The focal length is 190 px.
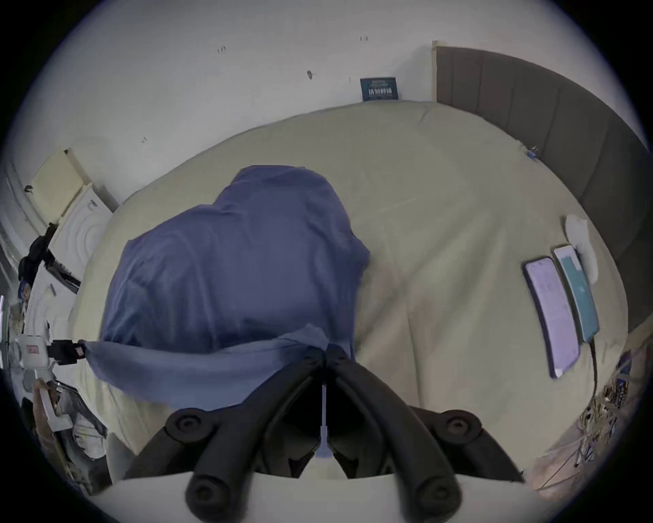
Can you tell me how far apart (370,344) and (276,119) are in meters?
0.99

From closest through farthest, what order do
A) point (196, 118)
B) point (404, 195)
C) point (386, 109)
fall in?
point (404, 195), point (386, 109), point (196, 118)

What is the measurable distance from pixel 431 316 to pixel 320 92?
3.207 ft

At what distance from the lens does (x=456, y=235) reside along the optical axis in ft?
0.71

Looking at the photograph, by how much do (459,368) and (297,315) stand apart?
17.9 cm

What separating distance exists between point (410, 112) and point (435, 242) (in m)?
0.59

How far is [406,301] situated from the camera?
19.1 cm

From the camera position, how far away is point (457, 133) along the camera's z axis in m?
0.36

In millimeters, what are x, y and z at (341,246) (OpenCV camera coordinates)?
(17, -18, 223)

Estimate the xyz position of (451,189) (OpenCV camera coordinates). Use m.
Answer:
(0.205, -0.118, 0.260)

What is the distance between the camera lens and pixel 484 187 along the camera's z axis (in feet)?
0.81

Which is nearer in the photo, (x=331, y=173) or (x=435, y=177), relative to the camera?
(x=435, y=177)

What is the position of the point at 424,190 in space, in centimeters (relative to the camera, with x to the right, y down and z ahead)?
(15.6, -11.4, 27.0)

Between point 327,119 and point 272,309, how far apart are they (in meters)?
0.67

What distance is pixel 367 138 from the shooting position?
0.41 metres

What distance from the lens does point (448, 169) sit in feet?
0.95

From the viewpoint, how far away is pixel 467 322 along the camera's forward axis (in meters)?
0.16

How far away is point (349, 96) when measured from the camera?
0.69 m

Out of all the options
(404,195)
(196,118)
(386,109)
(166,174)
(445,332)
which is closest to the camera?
(445,332)

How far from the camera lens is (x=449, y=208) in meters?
0.24

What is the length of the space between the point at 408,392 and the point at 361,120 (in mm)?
677

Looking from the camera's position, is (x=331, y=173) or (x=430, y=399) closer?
(x=430, y=399)
